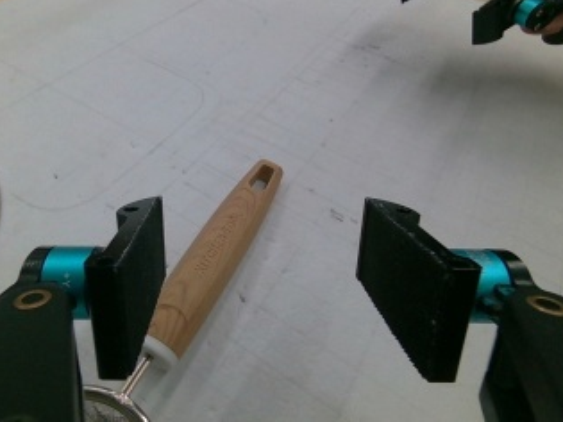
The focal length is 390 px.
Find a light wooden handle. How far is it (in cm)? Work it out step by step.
Location: (202, 272)
Edges: (193, 240), (237, 267)
Size in the image = √((237 − 193)² + (267 − 240)²) = 52 px
Actual size ≈ 2.3 cm
Distance = focal length × actual size / size in the image = 390 × 2.3 / 52 = 17.2 cm
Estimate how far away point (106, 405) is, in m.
0.145
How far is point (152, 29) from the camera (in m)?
0.327
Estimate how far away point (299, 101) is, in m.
0.279
